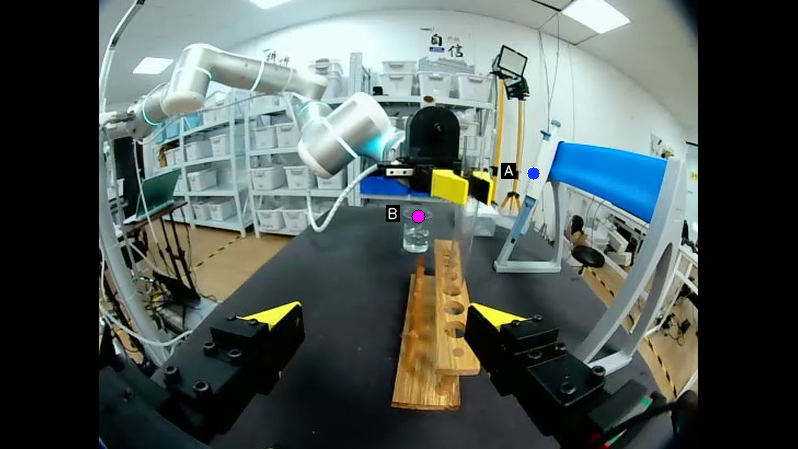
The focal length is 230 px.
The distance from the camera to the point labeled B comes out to 49.1 cm.
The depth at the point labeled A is 33.8 cm.
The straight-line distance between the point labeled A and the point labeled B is 25.1 cm.
